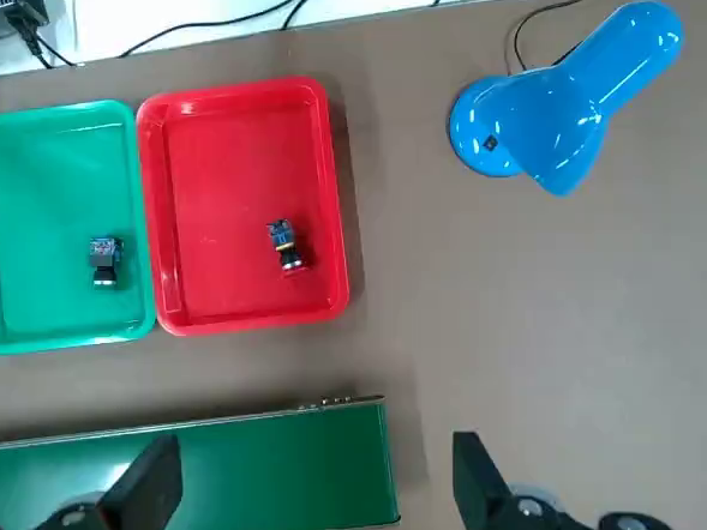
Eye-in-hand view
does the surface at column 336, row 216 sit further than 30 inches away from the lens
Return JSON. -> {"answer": false}
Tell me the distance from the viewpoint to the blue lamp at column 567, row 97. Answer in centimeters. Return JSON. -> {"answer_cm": 34.3}
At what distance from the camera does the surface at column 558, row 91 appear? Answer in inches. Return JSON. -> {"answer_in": 13.5}
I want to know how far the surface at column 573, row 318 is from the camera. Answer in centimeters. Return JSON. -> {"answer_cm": 64.4}
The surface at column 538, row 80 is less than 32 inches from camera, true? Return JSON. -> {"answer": true}
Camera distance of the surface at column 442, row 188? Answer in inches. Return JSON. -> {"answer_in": 25.7}
